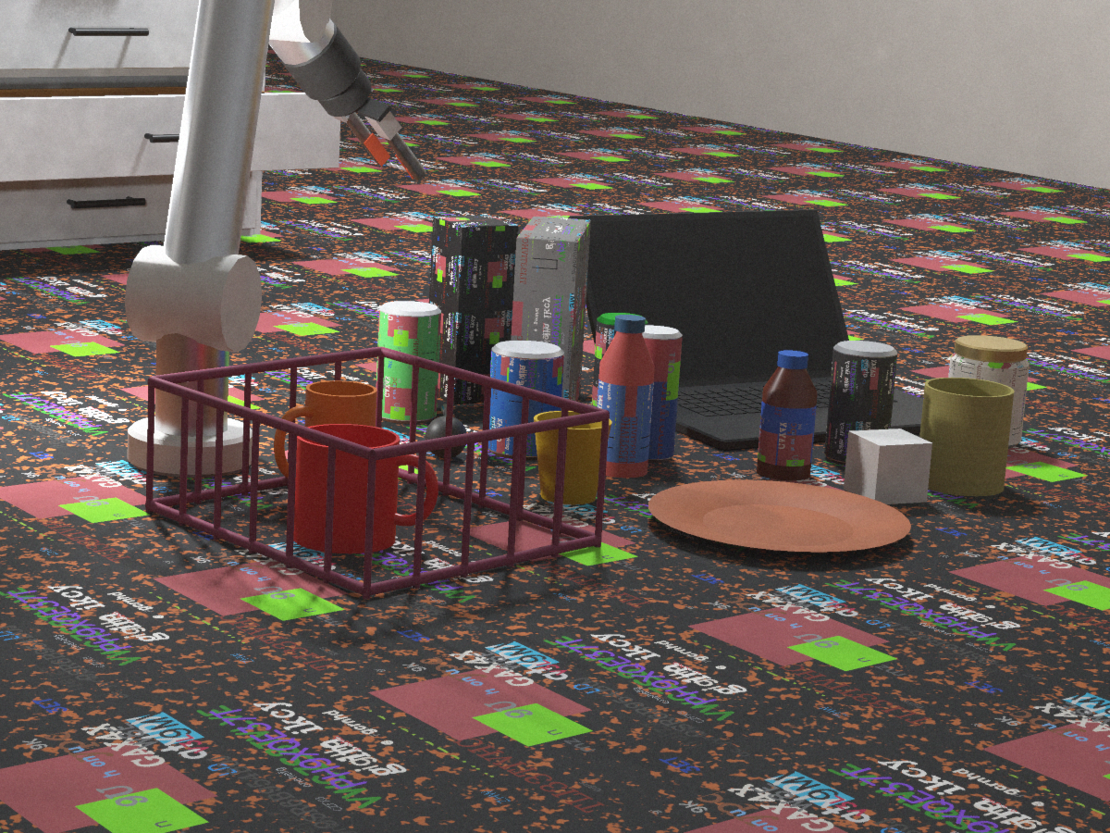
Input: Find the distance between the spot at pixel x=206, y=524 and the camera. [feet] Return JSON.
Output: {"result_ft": 7}
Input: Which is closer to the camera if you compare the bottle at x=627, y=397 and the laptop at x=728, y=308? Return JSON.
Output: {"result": "bottle"}
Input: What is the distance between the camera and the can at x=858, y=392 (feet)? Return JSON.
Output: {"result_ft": 8}
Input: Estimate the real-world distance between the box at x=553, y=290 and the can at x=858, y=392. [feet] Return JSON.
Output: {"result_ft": 1}
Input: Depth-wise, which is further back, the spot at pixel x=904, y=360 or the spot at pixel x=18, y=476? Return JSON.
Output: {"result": "spot at pixel x=904, y=360"}
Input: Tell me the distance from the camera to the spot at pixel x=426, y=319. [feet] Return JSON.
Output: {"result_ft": 8}
